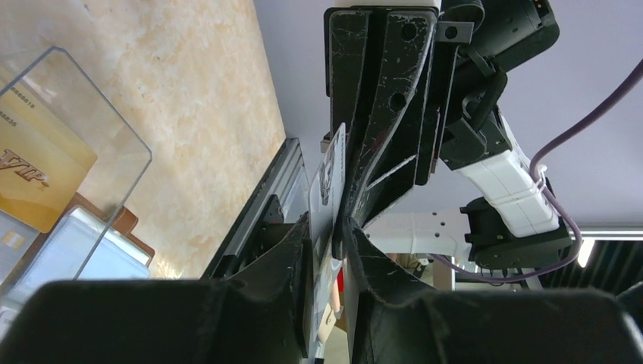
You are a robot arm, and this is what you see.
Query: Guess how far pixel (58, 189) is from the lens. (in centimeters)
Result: 22.8
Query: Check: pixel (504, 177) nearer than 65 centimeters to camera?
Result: Yes.
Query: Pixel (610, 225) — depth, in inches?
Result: 29.5
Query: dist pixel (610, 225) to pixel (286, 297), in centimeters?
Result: 95.1
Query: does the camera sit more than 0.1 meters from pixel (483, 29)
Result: Yes.
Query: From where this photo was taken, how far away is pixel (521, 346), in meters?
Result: 0.029
